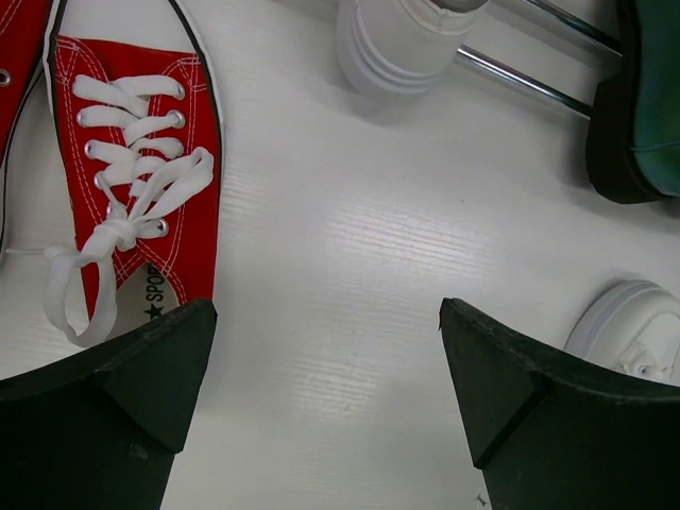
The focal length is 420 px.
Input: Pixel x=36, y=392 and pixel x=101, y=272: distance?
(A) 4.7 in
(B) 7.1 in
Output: A
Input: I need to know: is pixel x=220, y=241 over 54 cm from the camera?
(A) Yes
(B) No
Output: B
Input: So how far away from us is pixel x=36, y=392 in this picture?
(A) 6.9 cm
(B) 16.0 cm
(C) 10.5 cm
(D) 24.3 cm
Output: A
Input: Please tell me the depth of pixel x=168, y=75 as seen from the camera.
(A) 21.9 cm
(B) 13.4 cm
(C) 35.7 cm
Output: A
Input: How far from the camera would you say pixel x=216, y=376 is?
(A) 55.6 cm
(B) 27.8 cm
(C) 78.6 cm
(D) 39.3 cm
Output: B
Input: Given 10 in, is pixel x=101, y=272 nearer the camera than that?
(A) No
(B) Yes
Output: B
